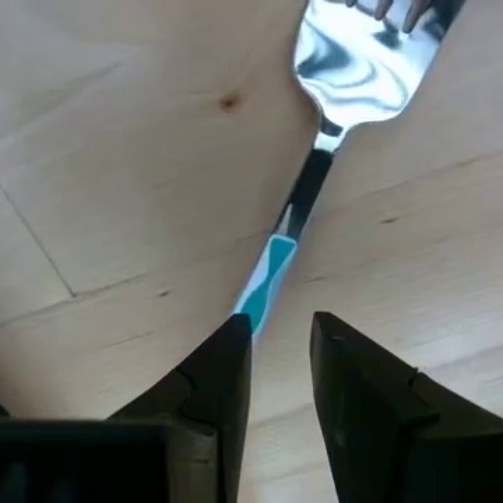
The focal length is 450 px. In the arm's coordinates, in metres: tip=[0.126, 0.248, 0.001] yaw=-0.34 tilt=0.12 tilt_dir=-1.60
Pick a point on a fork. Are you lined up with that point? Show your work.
Fork: pixel (326, 133)
Where the gripper would land: (274, 301)
Error right in the picture ≈ 0.011 m
Error up in the picture ≈ 0.045 m
Picture right, in the arm's axes = (cos(yaw), sin(yaw)) = (cos(-0.34), sin(-0.34)) = (0.943, -0.333)
Picture up, in the arm's axes = (-sin(yaw), cos(yaw)) = (0.333, 0.943)
Move = error right × picture right + error up × picture up = 0.011 × (0.943, -0.333) + 0.045 × (0.333, 0.943) = (0.025, 0.039) m
Target = tip + move = (0.126, 0.248) + (0.025, 0.039) = (0.151, 0.287) m
Distance to move = √(0.025² + 0.039²) = 0.046 m
Lined up (within 0.02 m)? 0.046 ≥ 0.02, so no
